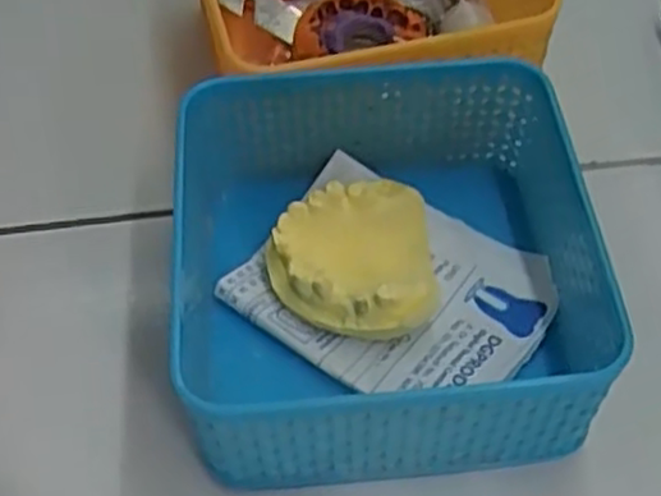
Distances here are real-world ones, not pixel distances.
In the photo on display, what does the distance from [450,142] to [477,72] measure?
1.39 inches

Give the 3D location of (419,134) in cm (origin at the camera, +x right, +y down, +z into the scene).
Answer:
(3.5, -4.5, 33.8)

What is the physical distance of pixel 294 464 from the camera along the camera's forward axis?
26.9cm

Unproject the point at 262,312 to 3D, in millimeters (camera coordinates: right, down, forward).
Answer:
(-24, 23, 308)

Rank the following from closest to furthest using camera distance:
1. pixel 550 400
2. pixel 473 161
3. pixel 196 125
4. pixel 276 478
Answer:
1. pixel 550 400
2. pixel 276 478
3. pixel 196 125
4. pixel 473 161

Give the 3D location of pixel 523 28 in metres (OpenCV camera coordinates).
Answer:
(0.074, -0.083, 0.325)

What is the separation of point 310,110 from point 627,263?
0.164m

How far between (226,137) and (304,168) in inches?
1.41

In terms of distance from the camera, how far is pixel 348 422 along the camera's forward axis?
0.817 ft

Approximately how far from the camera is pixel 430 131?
13.24 inches

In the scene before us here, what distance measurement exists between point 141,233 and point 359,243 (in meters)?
0.093

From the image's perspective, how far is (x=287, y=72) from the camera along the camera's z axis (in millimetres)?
311

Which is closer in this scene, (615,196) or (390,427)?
(390,427)

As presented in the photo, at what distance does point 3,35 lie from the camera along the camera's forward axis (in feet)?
2.562

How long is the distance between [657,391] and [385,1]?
214 millimetres

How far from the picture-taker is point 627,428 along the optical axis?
39.3 cm

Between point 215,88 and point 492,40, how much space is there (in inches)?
4.11

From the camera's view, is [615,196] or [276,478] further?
[615,196]

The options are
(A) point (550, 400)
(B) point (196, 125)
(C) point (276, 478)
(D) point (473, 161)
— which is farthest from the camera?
(D) point (473, 161)

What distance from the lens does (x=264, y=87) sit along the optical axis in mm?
311

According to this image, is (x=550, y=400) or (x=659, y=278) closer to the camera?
(x=550, y=400)

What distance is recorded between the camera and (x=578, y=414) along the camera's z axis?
10.08 inches

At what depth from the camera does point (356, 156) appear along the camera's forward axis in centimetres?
34.4
